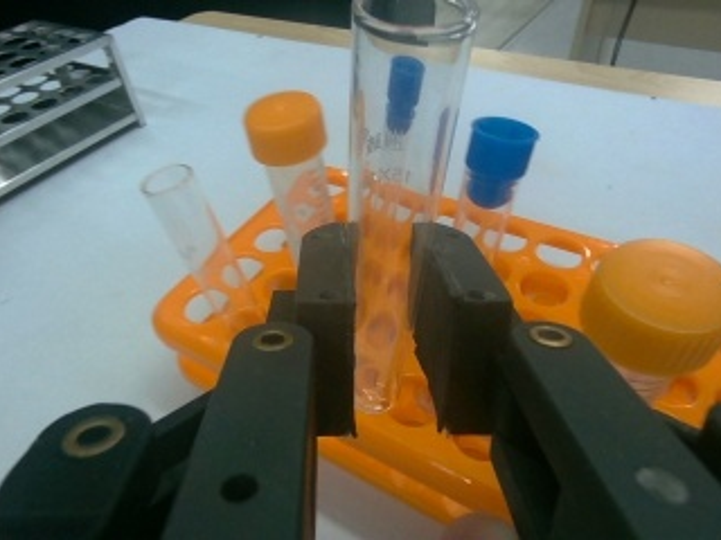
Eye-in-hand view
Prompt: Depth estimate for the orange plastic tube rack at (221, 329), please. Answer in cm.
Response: 18 centimetres

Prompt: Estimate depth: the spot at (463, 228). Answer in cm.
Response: 14 centimetres

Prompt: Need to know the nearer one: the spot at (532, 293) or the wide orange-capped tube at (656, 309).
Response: the wide orange-capped tube at (656, 309)

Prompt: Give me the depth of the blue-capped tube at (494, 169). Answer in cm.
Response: 12 centimetres

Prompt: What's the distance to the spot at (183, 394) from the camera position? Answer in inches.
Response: 9 inches

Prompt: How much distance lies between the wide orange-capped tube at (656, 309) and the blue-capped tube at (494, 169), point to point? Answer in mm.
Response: 57 millimetres

